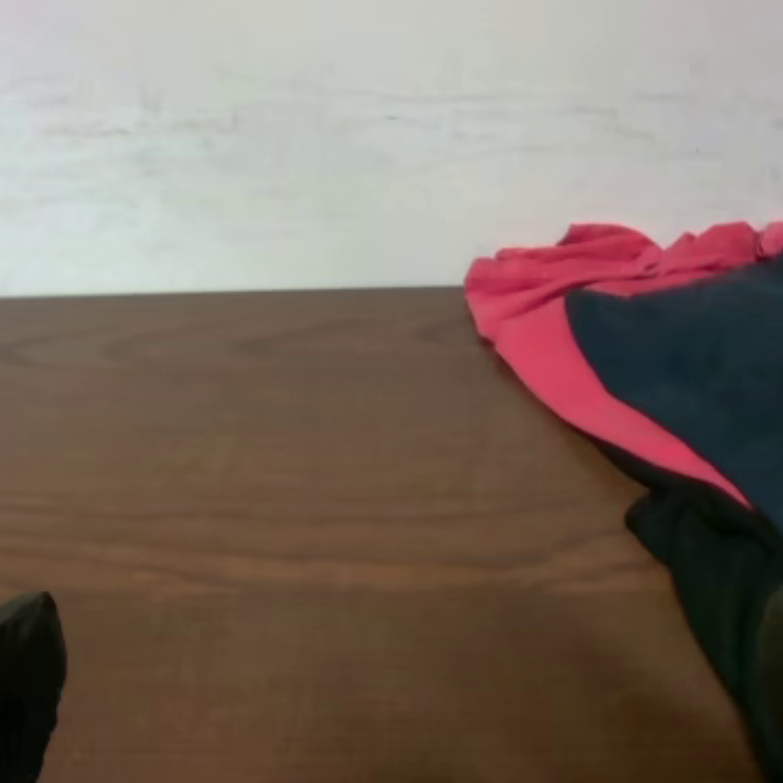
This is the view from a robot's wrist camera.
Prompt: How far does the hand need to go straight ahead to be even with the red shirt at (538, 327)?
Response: ~40.1cm

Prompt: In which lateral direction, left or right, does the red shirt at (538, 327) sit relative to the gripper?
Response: right

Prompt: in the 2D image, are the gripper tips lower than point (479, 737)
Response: no

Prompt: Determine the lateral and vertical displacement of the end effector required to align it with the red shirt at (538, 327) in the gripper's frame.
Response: 9.2cm to the right, 9.7cm down

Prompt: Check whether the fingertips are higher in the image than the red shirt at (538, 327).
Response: no

